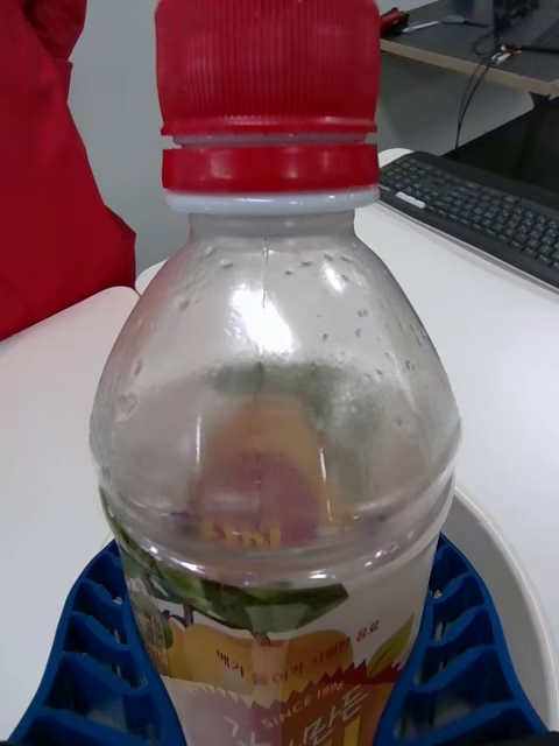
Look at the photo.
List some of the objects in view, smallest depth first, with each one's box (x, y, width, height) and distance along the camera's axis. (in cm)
red cloth: [0, 0, 135, 339]; 65.6 cm
black keyboard: [380, 152, 179, 137]; 68.5 cm
red handled tool: [381, 7, 29, 30]; 155.4 cm

